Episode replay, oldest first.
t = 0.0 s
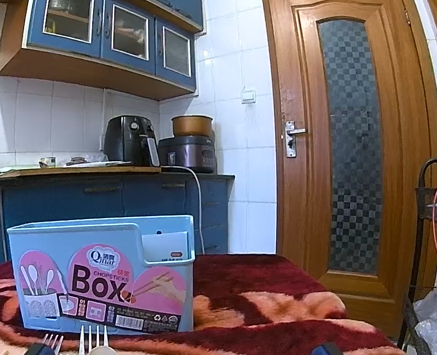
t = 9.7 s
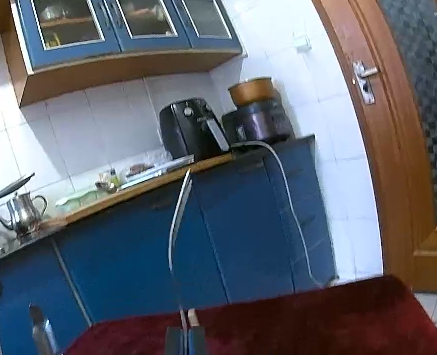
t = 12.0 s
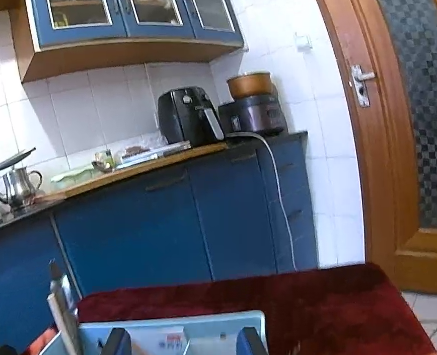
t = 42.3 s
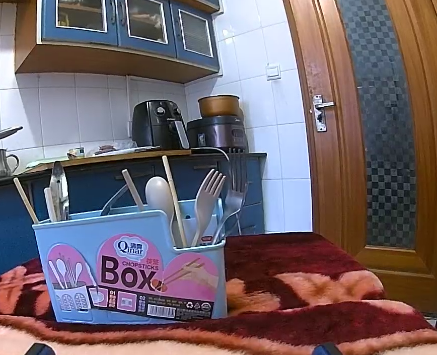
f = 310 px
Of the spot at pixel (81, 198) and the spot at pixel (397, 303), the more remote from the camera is the spot at pixel (81, 198).
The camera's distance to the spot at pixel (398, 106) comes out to 1.24 metres.
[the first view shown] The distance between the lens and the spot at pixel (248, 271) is 0.47 metres.
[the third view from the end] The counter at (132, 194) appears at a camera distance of 0.80 metres.
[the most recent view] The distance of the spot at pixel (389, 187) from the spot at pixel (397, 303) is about 1.21 metres.
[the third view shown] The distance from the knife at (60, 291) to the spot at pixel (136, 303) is 0.26 metres.
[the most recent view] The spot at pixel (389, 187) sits 1.29 metres from the camera.
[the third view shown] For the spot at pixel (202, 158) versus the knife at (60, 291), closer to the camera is the knife at (60, 291).
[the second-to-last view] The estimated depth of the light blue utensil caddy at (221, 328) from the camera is 0.22 metres.
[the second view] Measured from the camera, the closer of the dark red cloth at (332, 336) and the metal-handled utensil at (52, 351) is the metal-handled utensil.
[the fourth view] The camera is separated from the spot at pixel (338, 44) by 1.34 metres.
